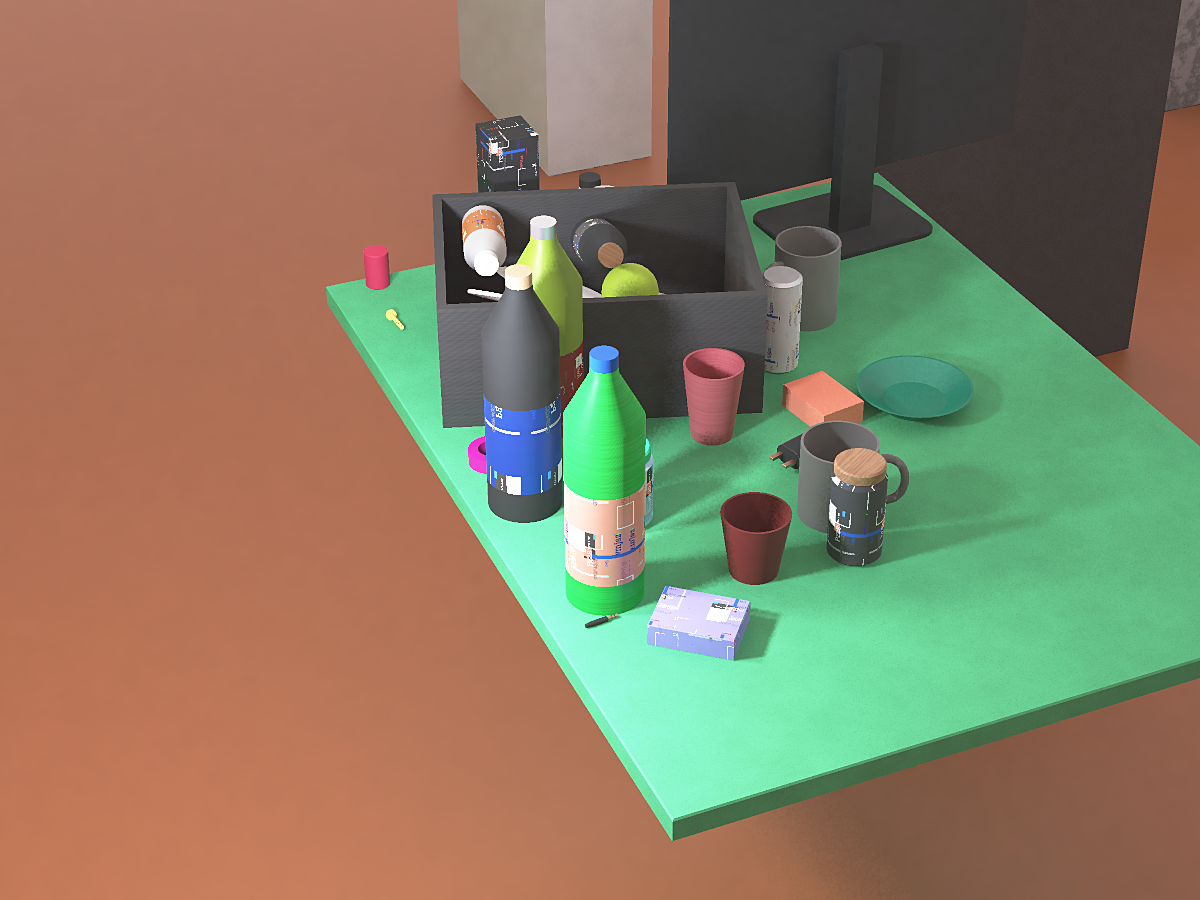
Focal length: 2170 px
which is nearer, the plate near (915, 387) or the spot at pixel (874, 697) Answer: spot at pixel (874, 697)
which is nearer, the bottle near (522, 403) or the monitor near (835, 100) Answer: bottle
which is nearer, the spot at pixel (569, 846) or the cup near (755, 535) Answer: cup near (755, 535)
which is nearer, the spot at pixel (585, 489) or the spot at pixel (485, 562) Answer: spot at pixel (585, 489)
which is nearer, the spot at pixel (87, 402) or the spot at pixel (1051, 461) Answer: spot at pixel (1051, 461)
